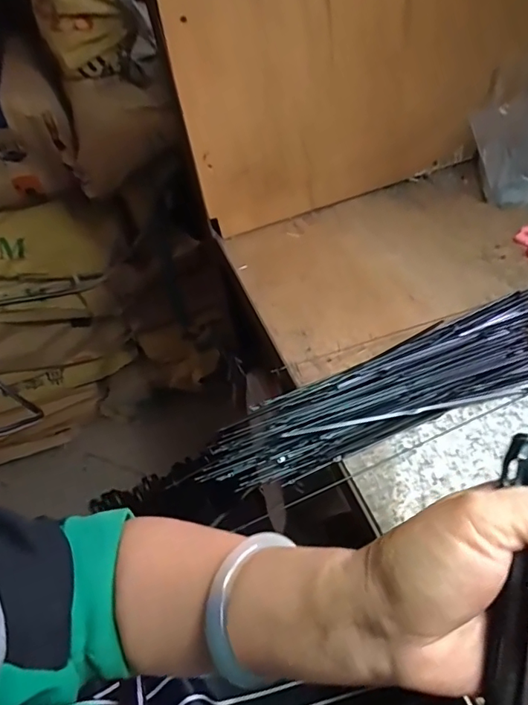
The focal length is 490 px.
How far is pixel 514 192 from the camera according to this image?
0.619m

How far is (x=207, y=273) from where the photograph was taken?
3.958 ft

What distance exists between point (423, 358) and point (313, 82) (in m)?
0.353

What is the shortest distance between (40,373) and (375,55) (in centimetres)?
110.7

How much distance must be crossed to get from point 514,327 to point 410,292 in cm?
12.2

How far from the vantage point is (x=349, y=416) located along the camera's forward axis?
409 mm

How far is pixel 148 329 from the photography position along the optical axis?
1.311m

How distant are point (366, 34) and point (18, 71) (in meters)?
0.651

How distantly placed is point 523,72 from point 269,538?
0.658 m

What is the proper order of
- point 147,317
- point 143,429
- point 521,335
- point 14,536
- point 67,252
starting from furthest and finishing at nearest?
point 143,429 → point 147,317 → point 67,252 → point 521,335 → point 14,536

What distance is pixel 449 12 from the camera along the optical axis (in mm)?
570

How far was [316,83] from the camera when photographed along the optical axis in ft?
1.908

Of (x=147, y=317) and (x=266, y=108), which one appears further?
(x=147, y=317)

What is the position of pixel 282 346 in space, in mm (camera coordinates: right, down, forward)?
(22, -6, 521)

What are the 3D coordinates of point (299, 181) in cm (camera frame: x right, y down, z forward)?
(4.8, -22.1, 65.0)

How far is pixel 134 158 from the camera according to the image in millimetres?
979

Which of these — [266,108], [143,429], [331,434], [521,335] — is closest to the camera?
[331,434]

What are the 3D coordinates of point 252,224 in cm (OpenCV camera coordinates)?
(-1.3, -16.6, 65.9)

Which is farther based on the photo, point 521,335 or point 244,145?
point 244,145

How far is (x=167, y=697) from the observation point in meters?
0.398

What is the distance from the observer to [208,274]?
121.2 centimetres

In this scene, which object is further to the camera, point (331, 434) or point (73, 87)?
point (73, 87)

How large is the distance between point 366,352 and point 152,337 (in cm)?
94.5
